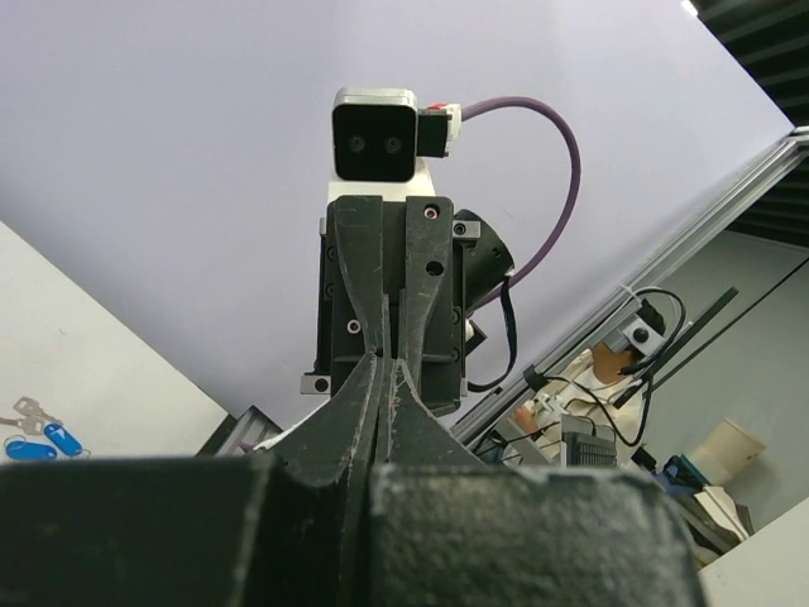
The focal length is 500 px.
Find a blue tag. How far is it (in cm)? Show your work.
Location: (57, 435)
Opposite edges: (48, 425), (77, 454)
Span in pixels = sqrt((77 - 48)^2 + (454 - 425)^2) = 41 px
True span ≈ 4.8 cm
Depth = focal length * true span / span in pixels = 500 * 4.8 / 41 = 58.5 cm
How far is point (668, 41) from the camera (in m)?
0.698
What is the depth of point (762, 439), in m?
2.715
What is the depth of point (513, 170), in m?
0.753
